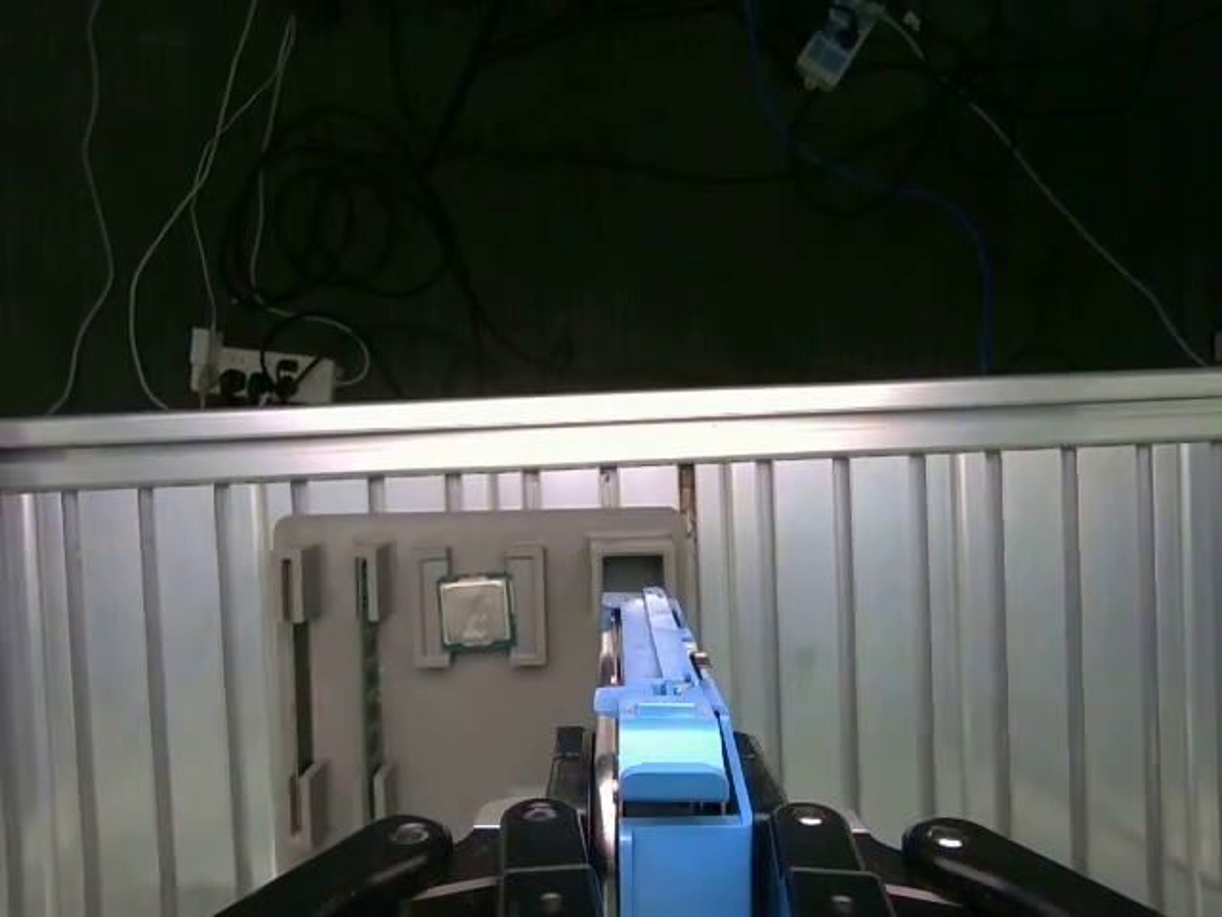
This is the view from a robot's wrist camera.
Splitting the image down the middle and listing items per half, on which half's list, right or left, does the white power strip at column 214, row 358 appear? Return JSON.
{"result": "left"}
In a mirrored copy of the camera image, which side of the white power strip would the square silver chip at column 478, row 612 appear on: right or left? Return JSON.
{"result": "left"}
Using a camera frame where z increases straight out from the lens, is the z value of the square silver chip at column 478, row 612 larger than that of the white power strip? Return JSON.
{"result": "no"}
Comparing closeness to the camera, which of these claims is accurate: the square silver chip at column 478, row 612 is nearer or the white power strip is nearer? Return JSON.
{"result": "the square silver chip is nearer"}
